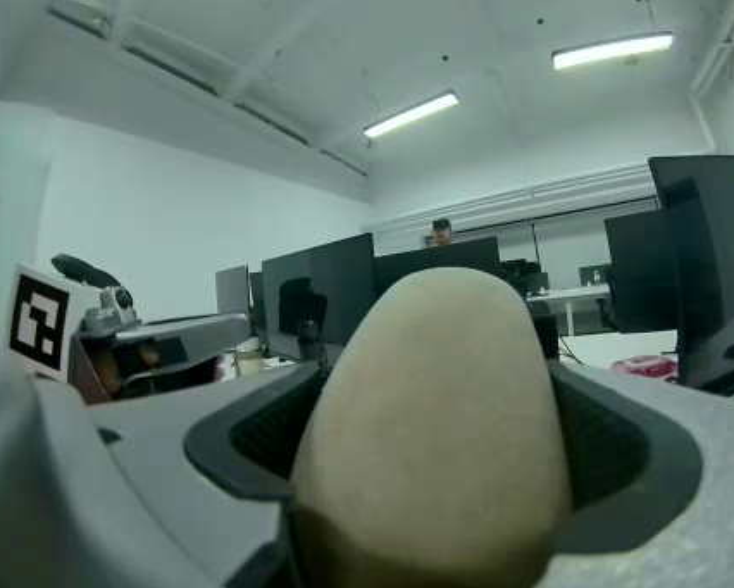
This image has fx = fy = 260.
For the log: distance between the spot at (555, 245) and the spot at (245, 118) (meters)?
4.52
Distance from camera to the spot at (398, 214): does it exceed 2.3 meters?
Yes.
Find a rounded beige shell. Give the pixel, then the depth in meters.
(433, 459), 0.07 meters
